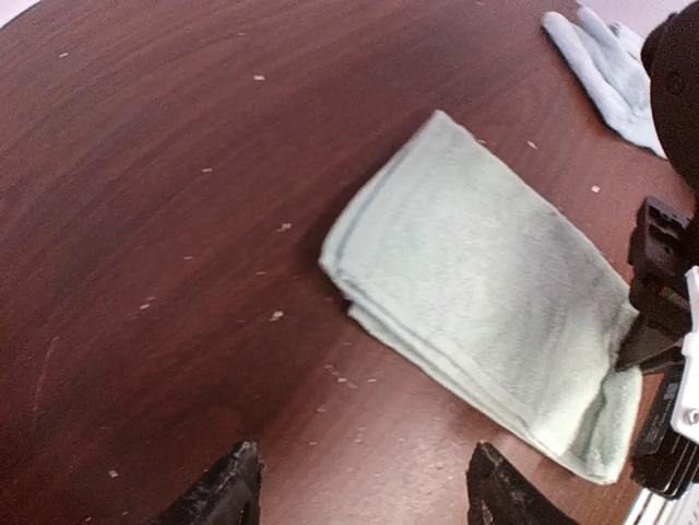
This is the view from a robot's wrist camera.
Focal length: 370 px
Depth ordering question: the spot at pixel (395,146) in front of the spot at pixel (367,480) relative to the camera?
no
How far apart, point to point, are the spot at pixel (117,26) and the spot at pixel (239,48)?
4.7 inches
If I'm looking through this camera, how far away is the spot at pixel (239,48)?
8.8 inches
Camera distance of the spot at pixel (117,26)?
8.3 inches
